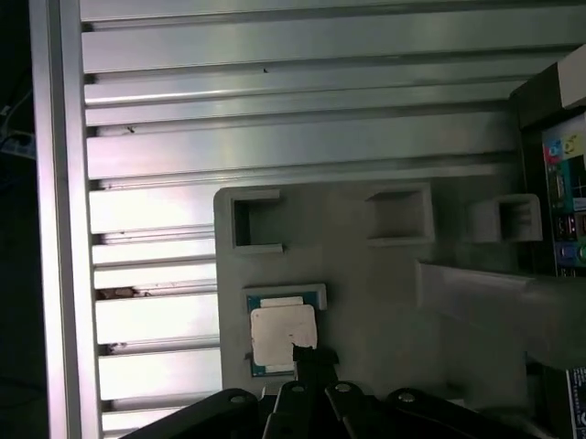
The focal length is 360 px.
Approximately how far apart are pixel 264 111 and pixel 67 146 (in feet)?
0.481

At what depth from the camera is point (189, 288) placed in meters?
0.261

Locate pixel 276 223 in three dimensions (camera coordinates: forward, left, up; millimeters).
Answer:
(257, 10, 1)

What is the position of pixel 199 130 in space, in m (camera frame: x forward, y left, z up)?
(0.266, 0.068, 0.070)

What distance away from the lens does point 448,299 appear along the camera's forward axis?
0.214 m

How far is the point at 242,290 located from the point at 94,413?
5.50 inches

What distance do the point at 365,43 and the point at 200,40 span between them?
0.405ft

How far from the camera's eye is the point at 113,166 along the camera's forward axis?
263 mm

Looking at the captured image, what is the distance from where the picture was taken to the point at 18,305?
102.9 centimetres

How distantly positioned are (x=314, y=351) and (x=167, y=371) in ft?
0.486

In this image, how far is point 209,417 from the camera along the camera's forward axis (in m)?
0.098

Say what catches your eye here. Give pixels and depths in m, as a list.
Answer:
- cpu (282, 337): 0.240 m

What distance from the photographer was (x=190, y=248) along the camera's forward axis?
262 mm

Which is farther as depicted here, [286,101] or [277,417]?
[286,101]

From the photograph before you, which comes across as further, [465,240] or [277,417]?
[465,240]

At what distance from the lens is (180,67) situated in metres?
0.268

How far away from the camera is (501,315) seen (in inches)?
6.05
